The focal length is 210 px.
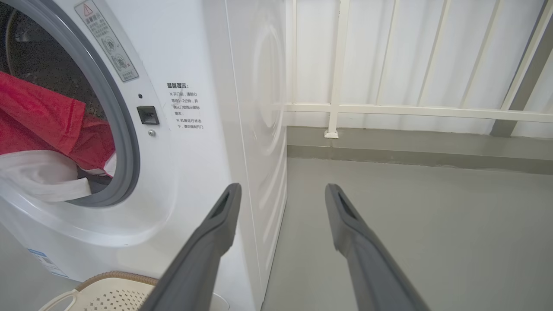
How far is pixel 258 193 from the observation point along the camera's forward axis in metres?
0.383

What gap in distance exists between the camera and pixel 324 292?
20.98 inches

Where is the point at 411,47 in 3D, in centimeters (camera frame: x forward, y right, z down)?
(102.6, 68.7, -62.1)

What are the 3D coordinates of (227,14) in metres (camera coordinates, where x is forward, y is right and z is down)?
(0.209, -0.047, -0.158)

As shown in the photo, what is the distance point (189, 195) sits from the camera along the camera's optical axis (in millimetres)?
282

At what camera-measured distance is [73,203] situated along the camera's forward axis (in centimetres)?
37.9

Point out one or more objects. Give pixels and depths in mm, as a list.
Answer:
- white railing [388, 108]: 1078 mm

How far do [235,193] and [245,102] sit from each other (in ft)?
0.691

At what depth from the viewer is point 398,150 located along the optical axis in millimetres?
1026

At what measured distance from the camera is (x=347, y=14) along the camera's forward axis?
886 mm

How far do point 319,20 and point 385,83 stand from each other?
460 mm

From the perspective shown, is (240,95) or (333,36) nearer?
(240,95)

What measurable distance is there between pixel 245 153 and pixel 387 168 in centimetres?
94.9

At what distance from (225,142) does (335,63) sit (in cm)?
96.9

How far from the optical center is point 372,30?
102.8cm

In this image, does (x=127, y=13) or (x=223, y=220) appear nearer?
(x=223, y=220)

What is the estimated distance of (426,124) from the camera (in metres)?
1.201

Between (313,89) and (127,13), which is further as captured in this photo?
(313,89)
